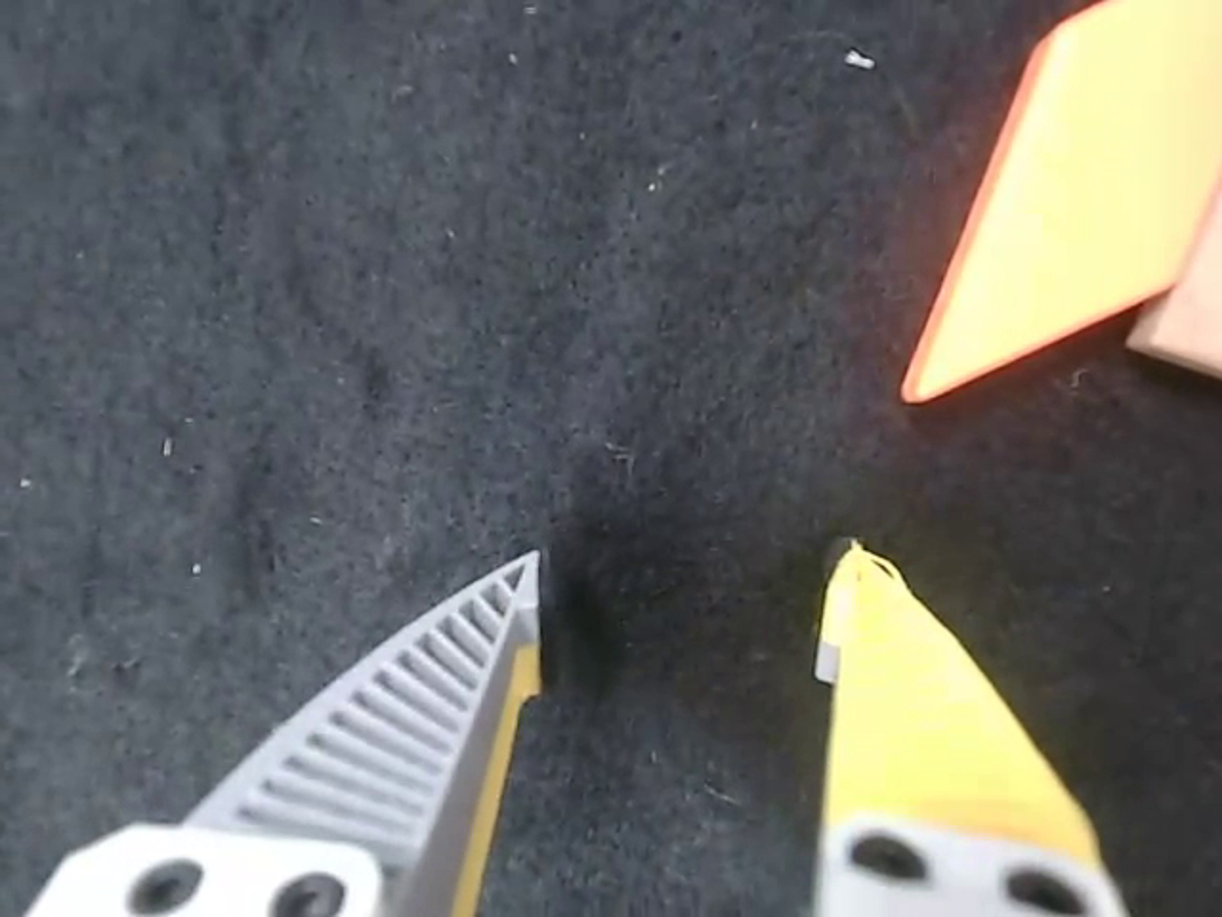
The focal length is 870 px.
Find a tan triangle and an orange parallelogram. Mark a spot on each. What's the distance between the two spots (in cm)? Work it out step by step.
Tan triangle: pixel (1196, 306), depth ~ 10.7 cm
Orange parallelogram: pixel (1089, 191), depth ~ 10.9 cm
Difference in the image plane ~ 1.9 cm
Depth difference = 10.9 - 10.7 = 0.2 cm
Total distance = sqrt(difference in the image plane**2 + depth difference**2) = sqrt(1.9**2 + 0.2**2) = 1.9 cm
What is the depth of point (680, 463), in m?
0.123
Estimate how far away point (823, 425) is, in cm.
12.0
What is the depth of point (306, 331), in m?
0.127
